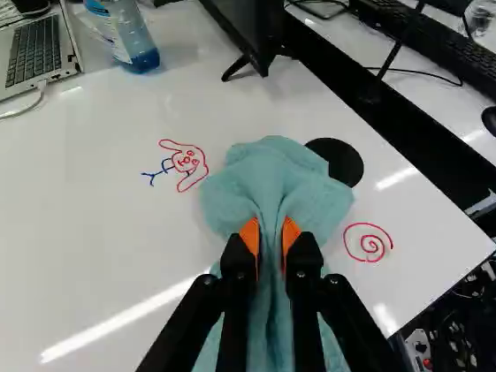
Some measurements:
Operator: How wide must the gripper open to fit around the red spiral at (372, 251) in mm? A rough figure will do.
Robot: about 55 mm
Operator: Quick one: depth of the red spiral at (372, 251) in mm? A rough figure will do.
Robot: about 228 mm
Operator: Compute the depth of the towel at (276, 180) in camera coordinates. Report lengths in mm. A rough figure will do.
Robot: about 197 mm
